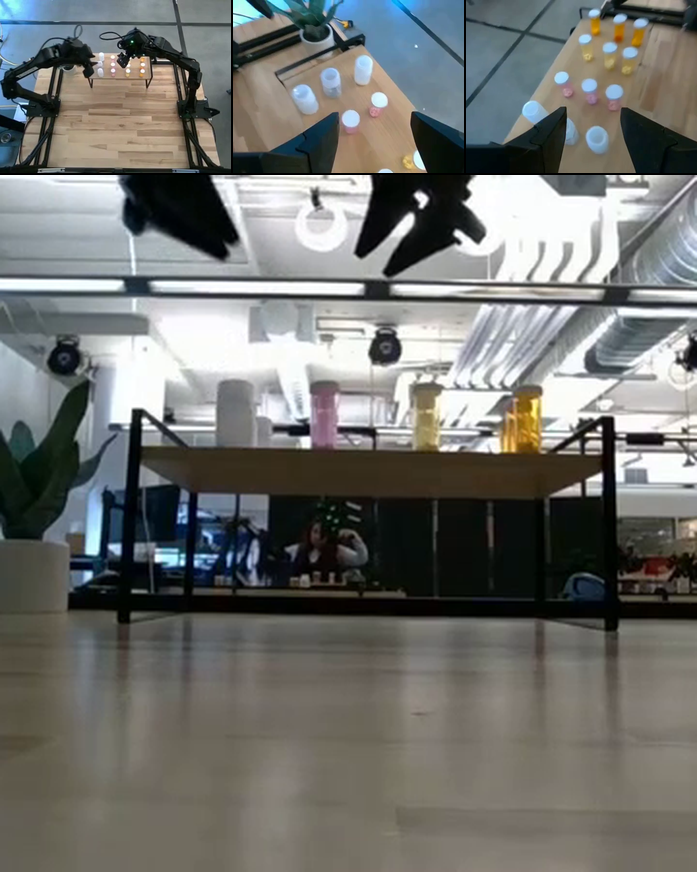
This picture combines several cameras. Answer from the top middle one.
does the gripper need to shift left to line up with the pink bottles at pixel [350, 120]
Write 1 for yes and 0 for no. 1
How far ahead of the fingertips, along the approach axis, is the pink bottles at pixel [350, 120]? approx. 11.6 cm
